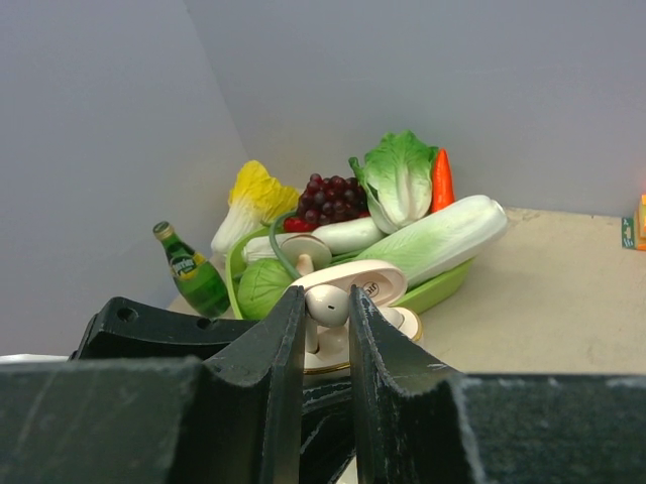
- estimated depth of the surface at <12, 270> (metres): 0.544
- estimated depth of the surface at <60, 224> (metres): 0.586
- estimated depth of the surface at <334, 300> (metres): 0.144
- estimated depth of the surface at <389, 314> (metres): 0.154
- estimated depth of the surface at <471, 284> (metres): 0.589
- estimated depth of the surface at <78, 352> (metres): 0.154
